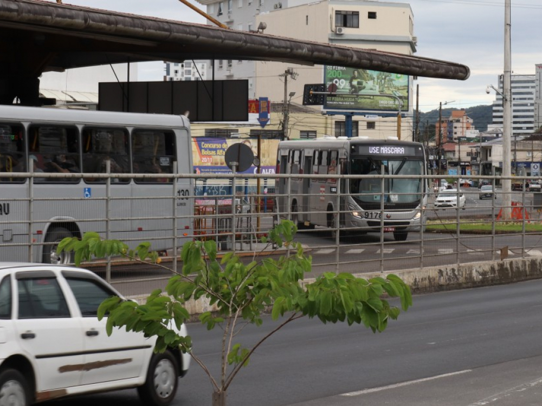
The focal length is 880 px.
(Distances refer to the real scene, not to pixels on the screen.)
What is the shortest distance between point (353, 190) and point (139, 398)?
36.0ft

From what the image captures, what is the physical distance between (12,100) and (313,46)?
30.6 ft

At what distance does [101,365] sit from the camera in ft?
25.7

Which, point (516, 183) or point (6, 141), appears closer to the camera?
point (6, 141)

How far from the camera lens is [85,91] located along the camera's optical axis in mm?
56281

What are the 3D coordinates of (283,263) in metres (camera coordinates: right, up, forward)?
(0.08, -0.39, 5.69)

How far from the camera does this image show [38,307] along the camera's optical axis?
754 centimetres

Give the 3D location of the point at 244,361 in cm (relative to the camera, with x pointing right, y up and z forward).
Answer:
(-17, -100, 559)

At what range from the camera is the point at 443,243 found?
63.8 ft

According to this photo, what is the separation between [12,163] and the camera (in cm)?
1711

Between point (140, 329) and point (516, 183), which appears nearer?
point (140, 329)

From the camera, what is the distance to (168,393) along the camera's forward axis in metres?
8.50

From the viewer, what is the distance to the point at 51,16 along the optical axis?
17328 mm

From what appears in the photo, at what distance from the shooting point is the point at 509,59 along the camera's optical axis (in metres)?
39.3

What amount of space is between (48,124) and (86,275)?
10.1 meters

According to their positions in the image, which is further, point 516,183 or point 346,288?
point 516,183

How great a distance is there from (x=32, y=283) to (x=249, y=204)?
8.93m

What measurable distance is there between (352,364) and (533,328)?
404cm

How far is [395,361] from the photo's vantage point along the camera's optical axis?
10898 mm

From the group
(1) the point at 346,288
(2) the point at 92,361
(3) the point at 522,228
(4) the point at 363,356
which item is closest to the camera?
(1) the point at 346,288

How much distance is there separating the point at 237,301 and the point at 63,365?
2.58 m

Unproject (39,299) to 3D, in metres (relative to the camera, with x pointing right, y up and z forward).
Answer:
(-1.99, -0.83, 7.59)

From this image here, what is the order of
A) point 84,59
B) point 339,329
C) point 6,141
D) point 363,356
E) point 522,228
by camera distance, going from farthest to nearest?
1. point 84,59
2. point 522,228
3. point 6,141
4. point 339,329
5. point 363,356
